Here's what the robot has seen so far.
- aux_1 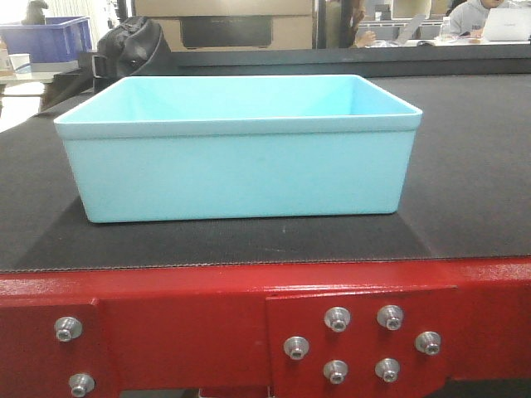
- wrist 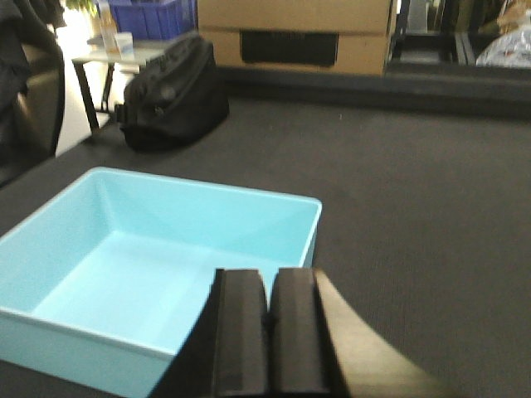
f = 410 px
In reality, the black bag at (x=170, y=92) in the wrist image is 18.6 centimeters wide.
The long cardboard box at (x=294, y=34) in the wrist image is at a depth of 107.7 centimeters.
